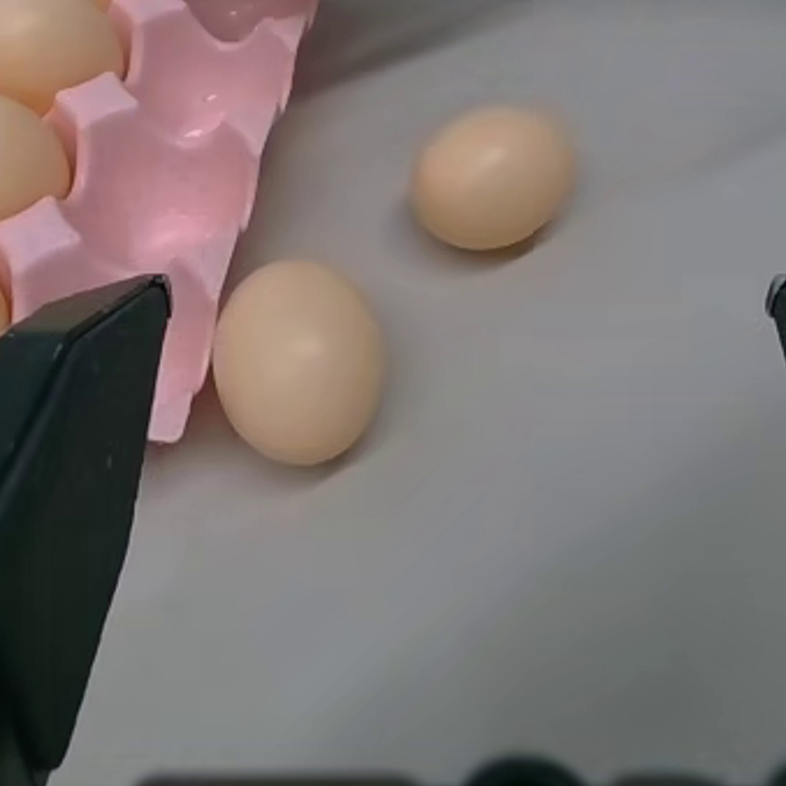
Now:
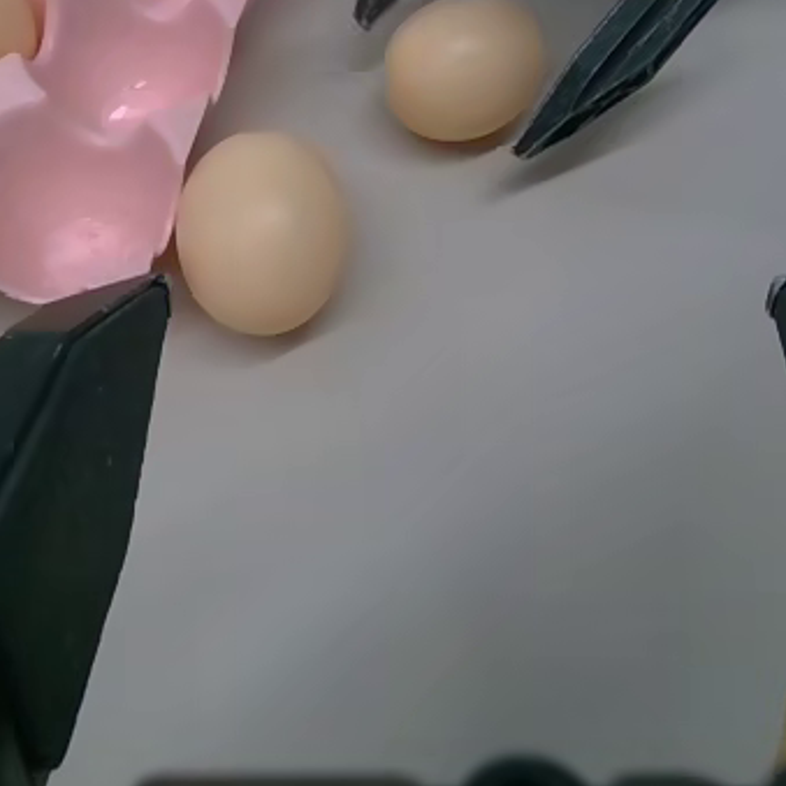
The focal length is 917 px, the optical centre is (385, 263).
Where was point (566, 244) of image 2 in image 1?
[602, 346]
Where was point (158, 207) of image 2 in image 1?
[194, 344]
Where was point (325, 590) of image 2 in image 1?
[379, 730]
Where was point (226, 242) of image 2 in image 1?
[262, 377]
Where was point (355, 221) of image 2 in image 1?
[390, 335]
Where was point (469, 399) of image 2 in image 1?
[514, 518]
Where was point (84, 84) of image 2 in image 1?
[117, 216]
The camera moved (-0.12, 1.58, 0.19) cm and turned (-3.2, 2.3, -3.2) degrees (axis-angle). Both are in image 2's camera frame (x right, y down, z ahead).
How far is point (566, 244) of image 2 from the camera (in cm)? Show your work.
Same point in image 1: (602, 346)
Lens distortion: small
With the camera's turn undone = (602, 346) rotated by (3.2, -2.3, 3.2) degrees = (559, 305)
Parallax in y = 305 - 244 = 61 px
Pixels from centre = 305 - 263 = 42 px
Depth = (focal length * move down - pixels from centre * move ahead) / parallax = (917 * 1.58 - 42 * 0.19) / 61 = (1448.86 - 7.98) / 61 = 1440.88 / 61 = 23.6 cm
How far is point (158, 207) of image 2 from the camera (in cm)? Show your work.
Same point in image 1: (194, 344)
Lens distortion: small
With the camera's turn undone = (194, 344) rotated by (3.2, -2.3, 3.2) degrees = (153, 281)
Parallax in y = 281 - 207 = 74 px
Pixels from centre = 281 - 263 = 18 px
Depth = (focal length * move down - pixels from centre * move ahead) / parallax = (917 * 1.58 - 18 * 0.19) / 74 = (1448.86 - 3.42) / 74 = 1445.44 / 74 = 19.5 cm
